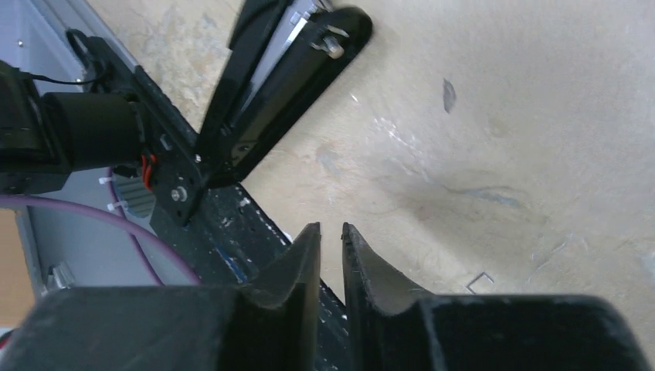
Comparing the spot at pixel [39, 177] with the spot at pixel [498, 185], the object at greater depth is the spot at pixel [39, 177].
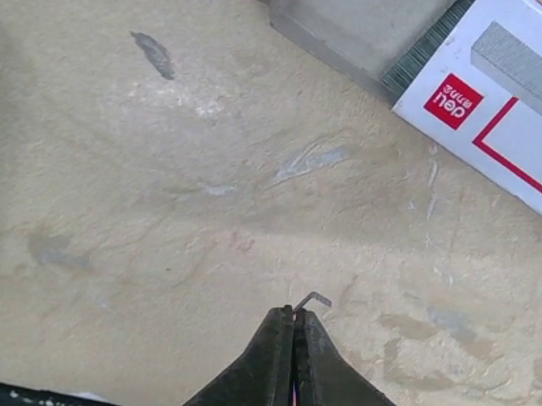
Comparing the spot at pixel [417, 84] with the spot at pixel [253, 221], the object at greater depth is the spot at pixel [253, 221].
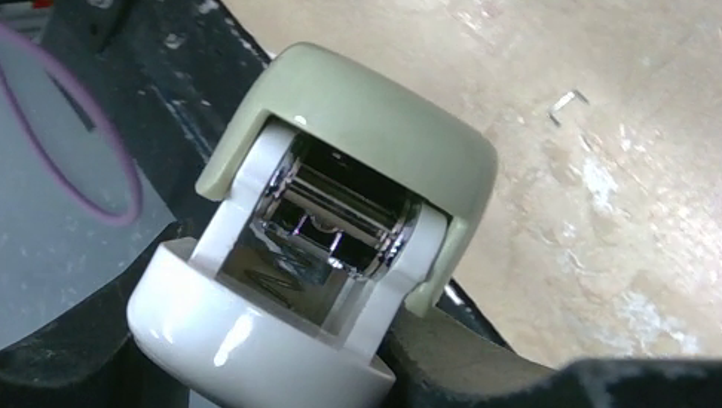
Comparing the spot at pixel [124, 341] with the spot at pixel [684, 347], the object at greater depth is the spot at pixel [684, 347].
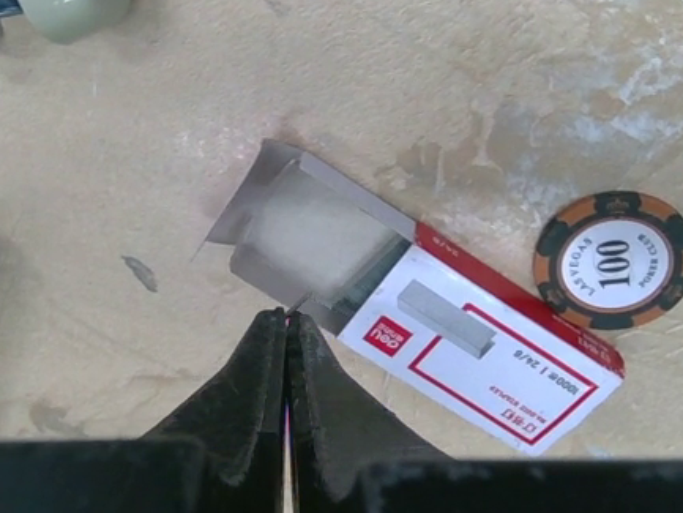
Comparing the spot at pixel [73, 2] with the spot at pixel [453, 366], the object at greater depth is the spot at pixel [453, 366].
